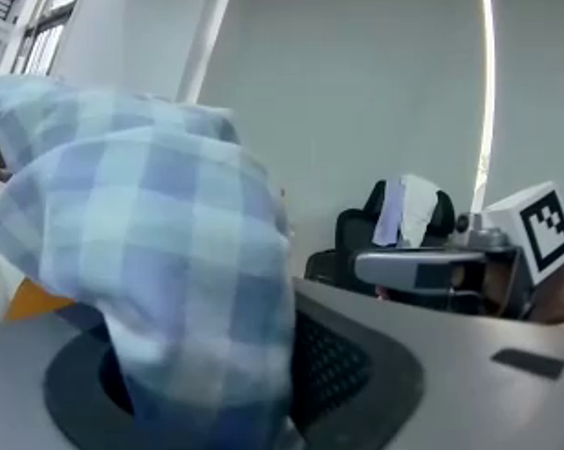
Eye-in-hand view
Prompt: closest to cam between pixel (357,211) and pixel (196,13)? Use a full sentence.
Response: Of pixel (357,211) and pixel (196,13), the camera is closer to pixel (357,211).

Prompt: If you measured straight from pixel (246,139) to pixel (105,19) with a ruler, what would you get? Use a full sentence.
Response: In the real scene, pixel (246,139) and pixel (105,19) are separated by 6.9 ft, point to point.

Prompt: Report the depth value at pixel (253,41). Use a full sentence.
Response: Along the camera's viewing axis, pixel (253,41) is 5.1 ft out.

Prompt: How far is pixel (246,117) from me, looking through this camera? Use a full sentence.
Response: The estimated depth of pixel (246,117) from the camera is 5.3 ft.

